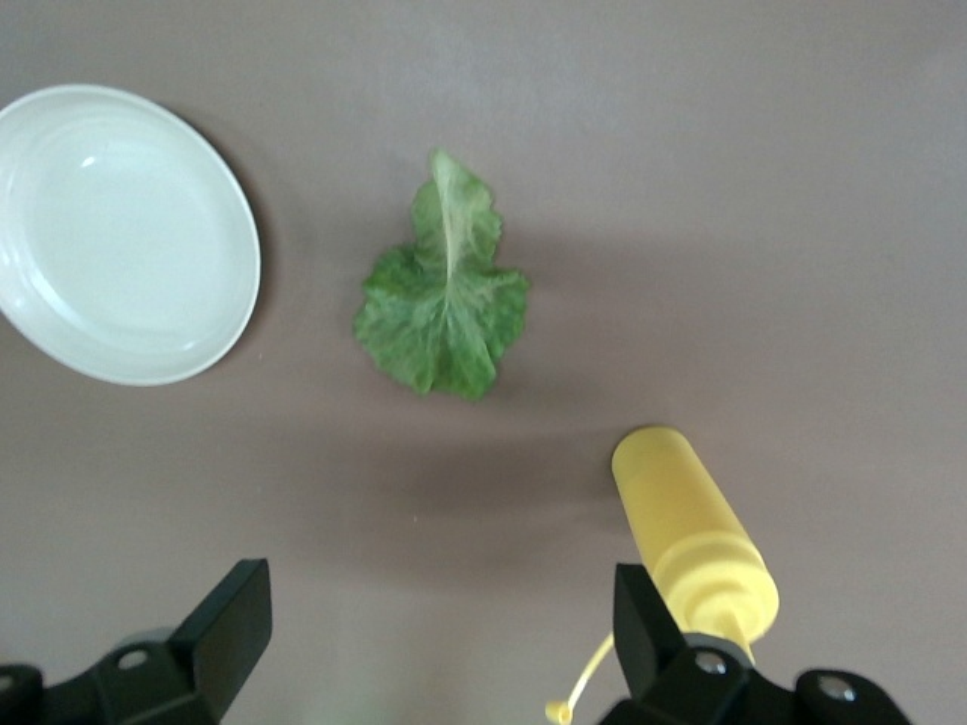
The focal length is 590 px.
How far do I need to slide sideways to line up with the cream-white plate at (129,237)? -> 0.239m left.
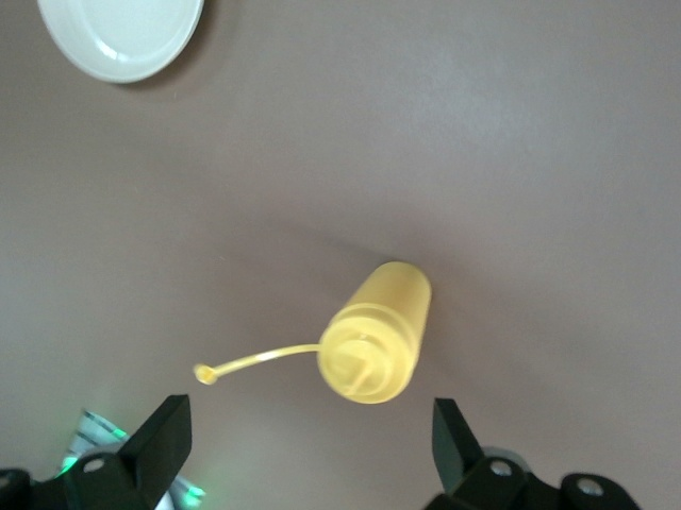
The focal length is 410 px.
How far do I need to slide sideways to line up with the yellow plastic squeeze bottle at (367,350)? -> 0.027m right.
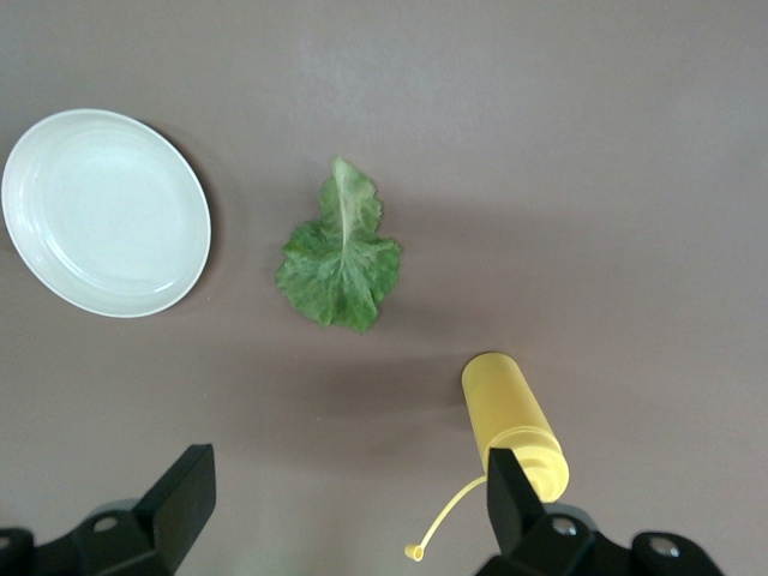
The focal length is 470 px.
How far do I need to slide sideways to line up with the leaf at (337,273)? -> 0.035m left.
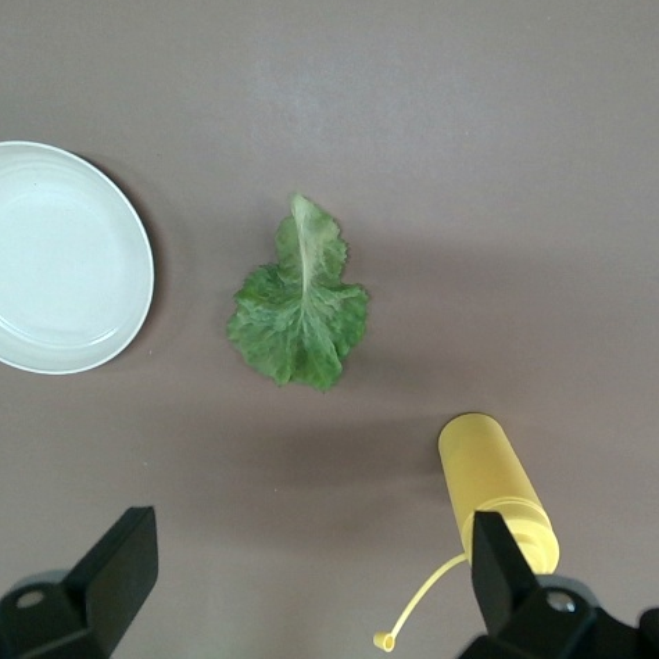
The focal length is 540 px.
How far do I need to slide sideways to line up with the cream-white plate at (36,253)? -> 0.266m left.
